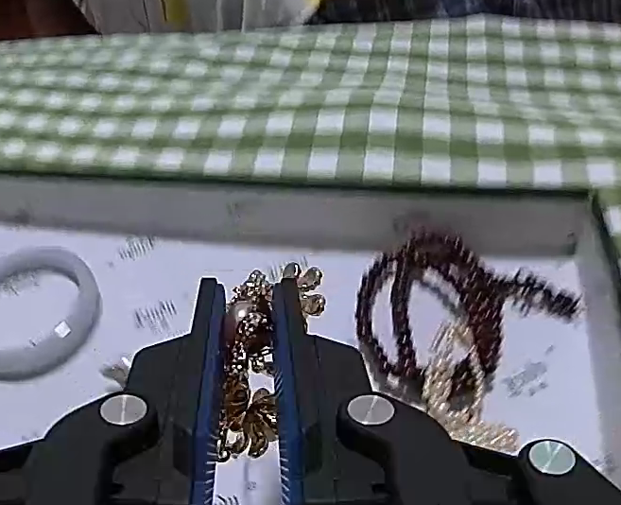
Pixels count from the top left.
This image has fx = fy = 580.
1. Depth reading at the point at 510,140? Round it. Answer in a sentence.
It's 29 cm away.
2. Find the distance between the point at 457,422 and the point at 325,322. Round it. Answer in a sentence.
That's roughly 7 cm.
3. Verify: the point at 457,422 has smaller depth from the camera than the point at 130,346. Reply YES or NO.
YES.
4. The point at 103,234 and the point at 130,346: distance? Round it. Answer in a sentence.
That's roughly 7 cm.
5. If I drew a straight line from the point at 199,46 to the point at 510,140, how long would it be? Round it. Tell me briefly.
Straight line: 26 cm.
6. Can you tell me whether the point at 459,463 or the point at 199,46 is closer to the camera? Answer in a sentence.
The point at 459,463 is closest.
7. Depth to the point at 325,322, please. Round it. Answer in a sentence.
I'd say 23 cm.
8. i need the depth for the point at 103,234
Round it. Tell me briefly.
Approximately 27 cm.
